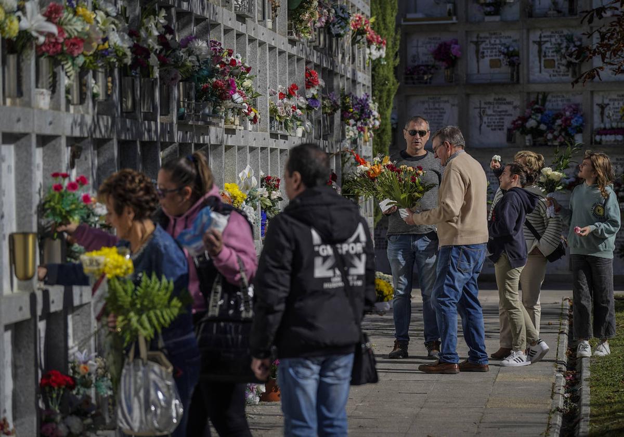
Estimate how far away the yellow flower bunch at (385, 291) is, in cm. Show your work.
Opposite edges: (379, 277), (379, 302)
Physical span: about 15.9 cm
Span in the image = 302 - 277 = 25 px
Focal length: about 2060 px
Depth = focal length * physical span / span in the image = 2060 * 15.9 / 25 = 1310.2 cm
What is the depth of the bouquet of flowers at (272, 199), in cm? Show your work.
Opposite edges: (269, 174), (269, 219)
Physical span: about 30.8 cm
Span in the image = 219 - 174 = 45 px
Depth = focal length * physical span / span in the image = 2060 * 30.8 / 45 = 1410.0 cm
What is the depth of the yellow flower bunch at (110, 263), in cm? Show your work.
Opposite edges: (82, 266), (132, 261)
Physical span: about 18.0 cm
Span in the image = sqrt((132 - 82)^2 + (266 - 261)^2) = 50 px
Depth = focal length * physical span / span in the image = 2060 * 18.0 / 50 = 741.6 cm
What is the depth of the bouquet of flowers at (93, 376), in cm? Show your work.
Opposite edges: (86, 350), (86, 394)
Physical span: about 19.4 cm
Span in the image = 394 - 350 = 44 px
Depth = focal length * physical span / span in the image = 2060 * 19.4 / 44 = 908.3 cm
